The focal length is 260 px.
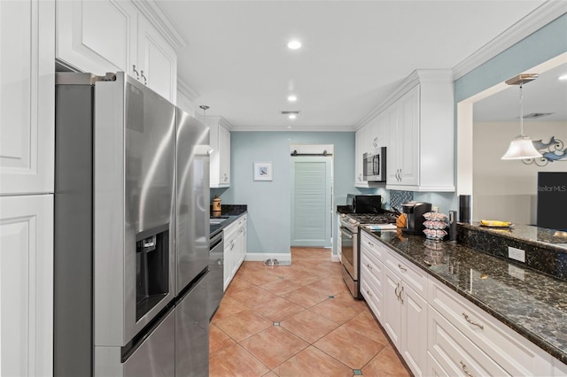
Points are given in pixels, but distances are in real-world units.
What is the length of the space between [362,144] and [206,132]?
10.7ft

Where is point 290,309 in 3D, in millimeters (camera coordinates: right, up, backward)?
(77, -1398, -2957)

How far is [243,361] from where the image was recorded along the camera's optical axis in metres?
2.08

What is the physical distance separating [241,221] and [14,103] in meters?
3.72

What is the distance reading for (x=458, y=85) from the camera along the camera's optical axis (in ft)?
7.71

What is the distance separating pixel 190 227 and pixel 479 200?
181 inches

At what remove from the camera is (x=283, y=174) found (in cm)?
486

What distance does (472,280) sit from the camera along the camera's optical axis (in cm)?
141

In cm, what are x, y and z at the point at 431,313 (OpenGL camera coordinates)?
(91, -77, -158)

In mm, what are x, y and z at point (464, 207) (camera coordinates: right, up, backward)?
(1617, -170, -2283)

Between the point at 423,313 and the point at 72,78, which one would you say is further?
the point at 423,313

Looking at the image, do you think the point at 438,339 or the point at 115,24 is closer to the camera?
the point at 115,24

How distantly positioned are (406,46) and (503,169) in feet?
11.5

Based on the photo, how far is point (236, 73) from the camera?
95.1 inches

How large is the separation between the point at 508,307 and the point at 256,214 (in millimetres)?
4071

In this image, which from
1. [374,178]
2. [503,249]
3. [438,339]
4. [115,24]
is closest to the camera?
[115,24]

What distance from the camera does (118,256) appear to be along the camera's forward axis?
87 centimetres

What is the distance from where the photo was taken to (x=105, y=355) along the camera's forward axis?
0.86 meters

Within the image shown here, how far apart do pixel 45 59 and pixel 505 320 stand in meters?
1.90

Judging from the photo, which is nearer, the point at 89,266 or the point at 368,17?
the point at 89,266

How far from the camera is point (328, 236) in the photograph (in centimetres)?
598

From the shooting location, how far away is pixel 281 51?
79.3 inches

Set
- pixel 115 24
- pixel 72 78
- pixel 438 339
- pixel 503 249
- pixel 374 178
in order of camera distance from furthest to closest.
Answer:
pixel 374 178 > pixel 503 249 > pixel 438 339 > pixel 115 24 > pixel 72 78
